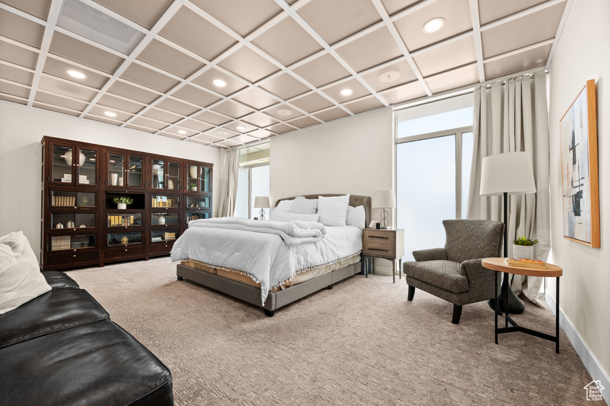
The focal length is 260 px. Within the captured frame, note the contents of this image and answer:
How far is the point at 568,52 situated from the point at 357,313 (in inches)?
121

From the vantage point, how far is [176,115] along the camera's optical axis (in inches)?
189

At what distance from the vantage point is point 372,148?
15.1 ft

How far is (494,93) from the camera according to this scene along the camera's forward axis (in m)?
3.46

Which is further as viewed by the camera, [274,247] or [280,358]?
[274,247]

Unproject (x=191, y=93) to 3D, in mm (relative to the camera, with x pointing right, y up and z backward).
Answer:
(-1705, 1647, -3914)

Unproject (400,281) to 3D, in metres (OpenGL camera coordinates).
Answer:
(1.41, -1.17, -3.87)

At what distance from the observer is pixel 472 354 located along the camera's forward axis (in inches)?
73.7

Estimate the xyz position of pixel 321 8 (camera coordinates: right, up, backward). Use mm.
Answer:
(146, 1737, -2322)

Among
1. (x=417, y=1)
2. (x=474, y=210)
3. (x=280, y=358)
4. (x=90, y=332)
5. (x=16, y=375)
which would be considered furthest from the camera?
(x=474, y=210)

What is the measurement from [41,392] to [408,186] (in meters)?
4.53

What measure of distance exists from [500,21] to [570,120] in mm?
1131

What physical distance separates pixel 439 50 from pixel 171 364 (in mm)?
3847

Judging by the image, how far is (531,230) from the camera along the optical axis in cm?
312

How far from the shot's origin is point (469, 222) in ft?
9.57

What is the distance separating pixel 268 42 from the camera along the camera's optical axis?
2758mm

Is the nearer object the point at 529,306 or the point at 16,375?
the point at 16,375

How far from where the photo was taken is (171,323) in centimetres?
235

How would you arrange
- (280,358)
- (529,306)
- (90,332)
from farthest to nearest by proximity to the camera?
(529,306)
(280,358)
(90,332)

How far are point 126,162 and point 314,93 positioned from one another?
155 inches

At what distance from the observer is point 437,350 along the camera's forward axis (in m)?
1.92

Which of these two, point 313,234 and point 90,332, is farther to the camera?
point 313,234

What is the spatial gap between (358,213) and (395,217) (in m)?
0.68
